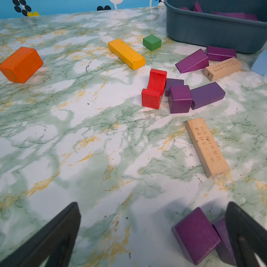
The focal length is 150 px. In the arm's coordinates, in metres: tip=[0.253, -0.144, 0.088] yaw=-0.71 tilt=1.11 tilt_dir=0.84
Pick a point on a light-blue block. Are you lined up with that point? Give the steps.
Light-blue block: pixel (264, 62)
Where the gripper would land if lowered straight down: (146, 223)
Gap right in the image ≈ 0.218 m
Gap up in the image ≈ 0.243 m
Image right, in the arm's axes = (cos(yaw), sin(yaw)) = (cos(-0.71), sin(-0.71)) = (0.758, -0.652)
Image up, in the arm's axes = (-sin(yaw), cos(yaw)) = (0.652, 0.758)
Move = gap right * image right + gap up * image up = 0.218 * (0.758, -0.652) + 0.243 * (0.652, 0.758) = (0.324, 0.042) m
Target = tip + move = (0.253, -0.144) + (0.324, 0.042) = (0.577, -0.102) m
Distance to move = sqrt(0.324^2 + 0.042^2) = 0.327 m
Lined up (within 0.02 m)? 0.327 >= 0.02, so no
